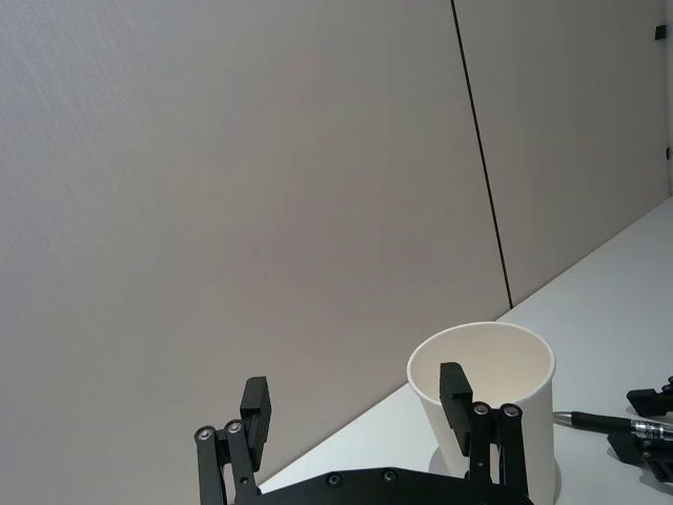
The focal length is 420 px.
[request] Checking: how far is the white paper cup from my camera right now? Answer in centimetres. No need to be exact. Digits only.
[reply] 28
